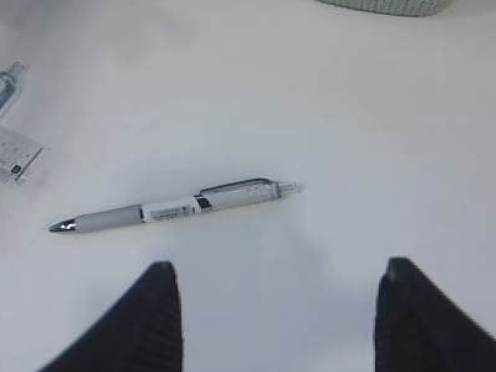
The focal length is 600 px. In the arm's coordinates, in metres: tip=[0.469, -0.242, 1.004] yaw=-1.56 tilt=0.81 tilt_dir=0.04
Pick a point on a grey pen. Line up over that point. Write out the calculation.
Grey pen: pixel (256, 191)
Where the gripper would land: (280, 353)
Gap right in the picture ≈ -0.013 m
Gap up in the picture ≈ 0.093 m
Picture right, in the arm's axes = (cos(yaw), sin(yaw)) = (cos(-1.56), sin(-1.56)) = (0.011, -1.000)
Picture up, in the arm's axes = (-sin(yaw), cos(yaw)) = (1.000, 0.011)
Move = gap right * picture right + gap up * picture up = -0.013 * (0.011, -1.000) + 0.093 * (1.000, 0.011) = (0.093, 0.014) m
Target = tip + move = (0.469, -0.242) + (0.093, 0.014) = (0.562, -0.228) m
Distance to move = sqrt(0.093^2 + 0.014^2) = 0.094 m
Lined up before moving (within 0.02 m)? 0.094 >= 0.02, so no
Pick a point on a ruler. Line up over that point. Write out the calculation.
Ruler: pixel (3, 154)
Where the gripper would land: (280, 353)
Gap right in the picture ≈ -0.175 m
Gap up in the picture ≈ 0.125 m
Picture right, in the arm's axes = (cos(yaw), sin(yaw)) = (cos(-1.56), sin(-1.56)) = (0.011, -1.000)
Picture up, in the arm's axes = (-sin(yaw), cos(yaw)) = (1.000, 0.011)
Move = gap right * picture right + gap up * picture up = -0.175 * (0.011, -1.000) + 0.125 * (1.000, 0.011) = (0.123, 0.176) m
Target = tip + move = (0.469, -0.242) + (0.123, 0.176) = (0.592, -0.066) m
Distance to move = sqrt(0.123^2 + 0.176^2) = 0.215 m
Lined up before moving (within 0.02 m)? 0.215 >= 0.02, so no
